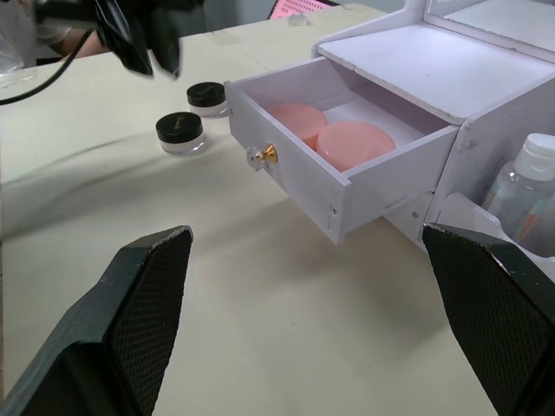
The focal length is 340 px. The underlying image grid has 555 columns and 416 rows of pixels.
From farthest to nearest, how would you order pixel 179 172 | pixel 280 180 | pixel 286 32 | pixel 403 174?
pixel 286 32 > pixel 179 172 > pixel 280 180 > pixel 403 174

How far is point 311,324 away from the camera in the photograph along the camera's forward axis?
0.24 metres

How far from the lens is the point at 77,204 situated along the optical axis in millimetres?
329

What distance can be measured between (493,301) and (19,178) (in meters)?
0.43

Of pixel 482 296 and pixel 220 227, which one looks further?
pixel 220 227

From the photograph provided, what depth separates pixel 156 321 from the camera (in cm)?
7.2

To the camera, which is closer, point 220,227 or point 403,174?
point 403,174

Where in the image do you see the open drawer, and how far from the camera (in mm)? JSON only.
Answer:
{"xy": [337, 186], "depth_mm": 173}

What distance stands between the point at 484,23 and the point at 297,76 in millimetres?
179

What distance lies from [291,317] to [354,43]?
232 millimetres

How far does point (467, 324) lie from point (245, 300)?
0.625 ft

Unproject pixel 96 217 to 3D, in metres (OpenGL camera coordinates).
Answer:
(-0.168, -0.014, -0.315)

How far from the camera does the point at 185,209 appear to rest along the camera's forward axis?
0.32 meters

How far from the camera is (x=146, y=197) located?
1.099ft

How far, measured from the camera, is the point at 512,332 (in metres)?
0.06

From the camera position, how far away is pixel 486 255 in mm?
72

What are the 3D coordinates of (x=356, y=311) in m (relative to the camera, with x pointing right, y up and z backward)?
(0.057, -0.078, -0.243)

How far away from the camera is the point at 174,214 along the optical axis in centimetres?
31.7
